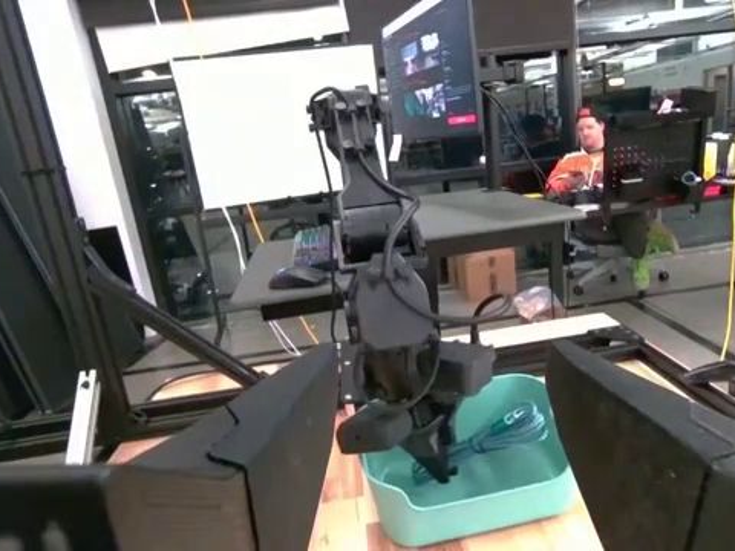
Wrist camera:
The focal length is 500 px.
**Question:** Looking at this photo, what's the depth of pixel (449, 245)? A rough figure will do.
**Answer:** It's 104 cm away.

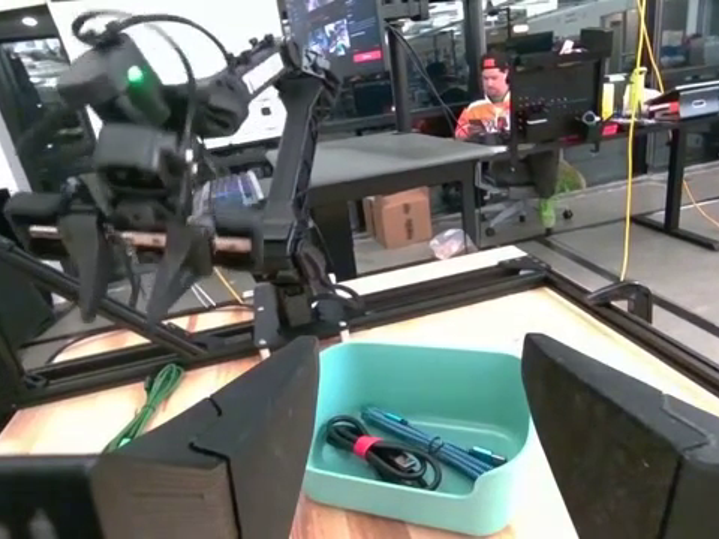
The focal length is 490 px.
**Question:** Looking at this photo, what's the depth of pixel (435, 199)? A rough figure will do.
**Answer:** It's 358 cm away.

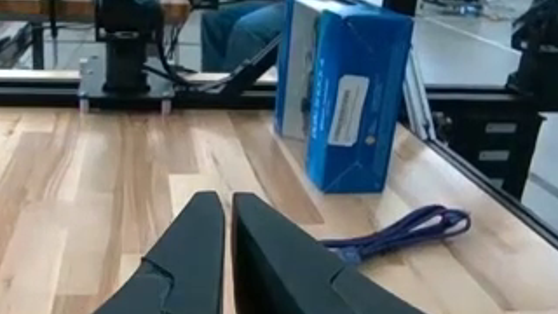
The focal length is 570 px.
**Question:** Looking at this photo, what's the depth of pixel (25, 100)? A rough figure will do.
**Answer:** It's 70 cm away.

